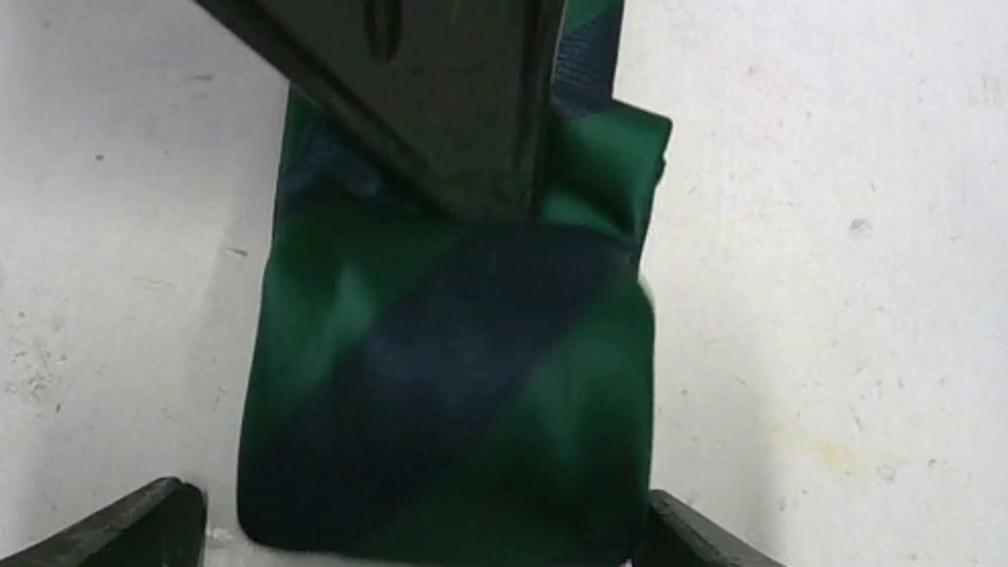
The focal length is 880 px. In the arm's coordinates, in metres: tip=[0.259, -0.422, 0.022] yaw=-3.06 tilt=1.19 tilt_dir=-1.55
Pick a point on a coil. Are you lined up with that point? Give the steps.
Coil: pixel (446, 397)
Going straight down, the gripper lands at: (410, 505)
Offset right in the picture ≈ 0.001 m
Offset up in the picture ≈ 0.008 m
Picture right, in the arm's axes = (cos(yaw), sin(yaw)) = (cos(-3.06), sin(-3.06)) = (-0.997, -0.082)
Picture up, in the arm's axes = (-sin(yaw), cos(yaw)) = (0.082, -0.997)
Move = offset right × picture right + offset up × picture up = 0.001 × (-0.997, -0.082) + 0.008 × (0.082, -0.997) = (0.000, -0.008) m
Target = tip + move = (0.259, -0.422) + (0.000, -0.008) = (0.259, -0.430) m
Distance to move = √(0.000² + (-0.008)²) = 0.008 m
Lined up (within 0.02 m)? 0.008 < 0.02, so yes
